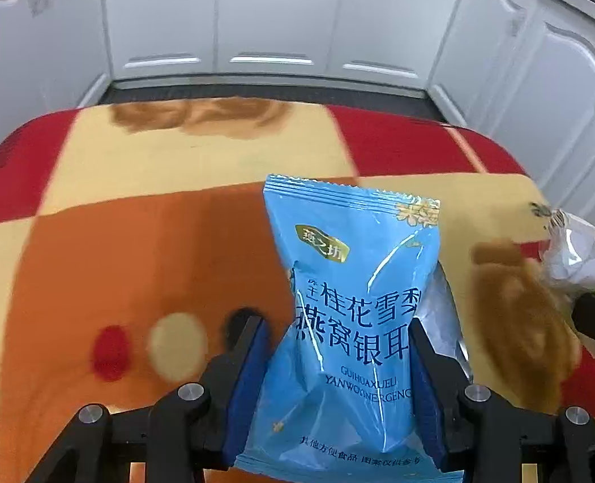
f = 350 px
Where in the image can you see a blue snack packet? (355, 293)
Tell me the distance between the camera and the spot at pixel (317, 383). 0.097 meters
Given the blanket-covered table near (83, 242) and the spot at pixel (185, 39), return the one farther from the camera. the spot at pixel (185, 39)
